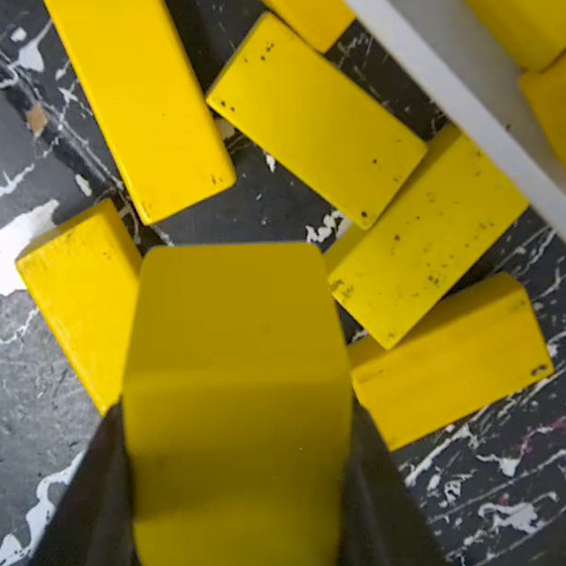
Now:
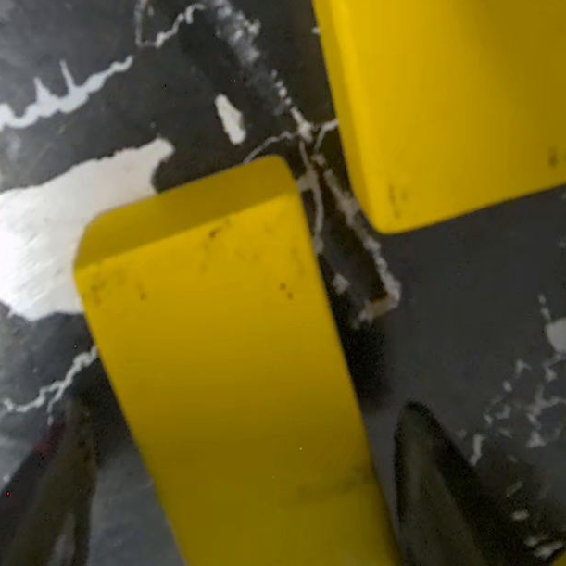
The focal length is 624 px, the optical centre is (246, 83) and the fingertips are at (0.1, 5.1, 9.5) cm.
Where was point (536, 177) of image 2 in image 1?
[209, 189]
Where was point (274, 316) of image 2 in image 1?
[103, 268]
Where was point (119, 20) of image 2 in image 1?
[25, 149]
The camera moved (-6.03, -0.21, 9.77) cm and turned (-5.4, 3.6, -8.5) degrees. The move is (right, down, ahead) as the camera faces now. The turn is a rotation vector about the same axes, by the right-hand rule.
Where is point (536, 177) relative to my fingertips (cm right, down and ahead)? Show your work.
In image 1: (209, 189)
Lens distortion: small
Corrected for the turn = (209, 189) rotated by (5.4, -3.6, 8.5) degrees = (159, 120)
Parallax in x = 159 - 536 = -377 px
Pixels from centre = 159 - 246 = -87 px
Depth = (focal length * move right - pixels from centre * move ahead) / parallax = (624 * (-6.03) - (-87) * 9.77) / (-377) = (-3762.72 - (-849.99)) / (-377) = -2912.73 / (-377) = 7.7 cm
Right of the camera = (x - centre x) * depth / focal length = (536 - 246) * 7.7 / 624 = 3.6 cm
Down from the camera = (y - centre y) * depth / focal length = (177 - 83) * 7.7 / 624 = 1.2 cm
Offset = (right, down, depth) - fingertips = (3.6, 1.2, 7.7) - (0.1, 5.1, 9.5) = (3.5, -3.9, -1.8) cm
Between the fingers? no
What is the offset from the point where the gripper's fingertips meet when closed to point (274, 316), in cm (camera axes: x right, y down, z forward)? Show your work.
In image 1: (103, 268)
Lens distortion: small
Corrected for the turn = (103, 268) rotated by (5.4, -3.6, 8.5) degrees = (43, 183)
Parallax in x = 43 - 274 = -231 px
Pixels from centre = 43 - 246 = -203 px
Depth = (focal length * move right - pixels from centre * move ahead) / parallax = (624 * (-6.03) - (-203) * 9.77) / (-231) = (-3762.72 - (-1983.31)) / (-231) = -1779.41 / (-231) = 7.7 cm
Right of the camera ~ 0.3 cm
Down from the camera ~ 2.7 cm
Offset = (right, down, depth) - fingertips = (0.3, 2.7, 7.7) - (0.1, 5.1, 9.5) = (0.2, -2.4, -1.8) cm
Between the fingers? no
